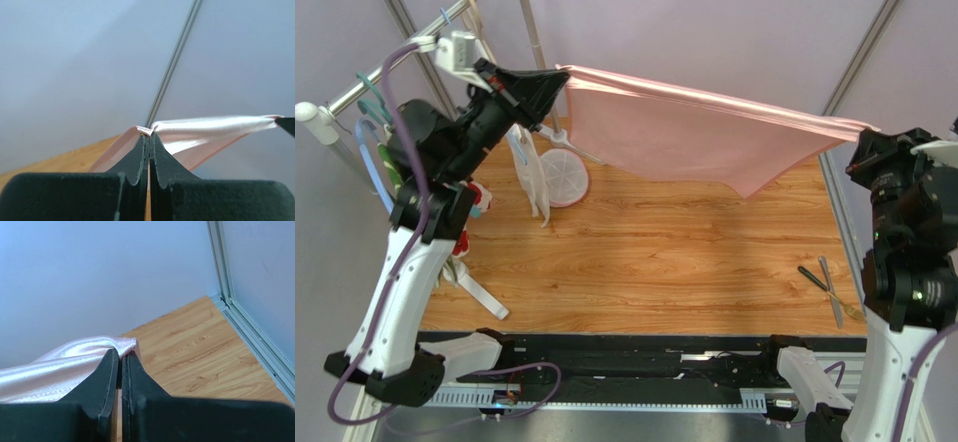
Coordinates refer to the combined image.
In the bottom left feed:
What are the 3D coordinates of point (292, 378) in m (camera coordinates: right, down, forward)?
(0.337, 0.110, 0.657)

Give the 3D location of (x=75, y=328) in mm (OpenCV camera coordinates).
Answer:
(-226, -8, 806)

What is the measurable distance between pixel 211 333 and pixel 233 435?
2.461 ft

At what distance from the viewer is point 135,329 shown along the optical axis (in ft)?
2.861

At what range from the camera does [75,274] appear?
683 mm

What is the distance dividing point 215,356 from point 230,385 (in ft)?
0.291

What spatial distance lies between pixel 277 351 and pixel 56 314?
608 mm

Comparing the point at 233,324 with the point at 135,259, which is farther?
the point at 233,324

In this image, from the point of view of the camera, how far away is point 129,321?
0.848 metres

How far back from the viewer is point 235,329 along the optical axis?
0.766m

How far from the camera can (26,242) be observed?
588 mm

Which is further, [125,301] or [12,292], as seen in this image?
[125,301]

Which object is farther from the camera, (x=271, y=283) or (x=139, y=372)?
(x=271, y=283)

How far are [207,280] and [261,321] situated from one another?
7.76 inches

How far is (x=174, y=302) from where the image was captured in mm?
849

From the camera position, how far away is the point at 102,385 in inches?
3.58

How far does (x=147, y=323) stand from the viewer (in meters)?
0.872

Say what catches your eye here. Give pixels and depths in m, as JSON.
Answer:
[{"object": "metal rail", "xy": [284, 380], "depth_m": 0.637}]
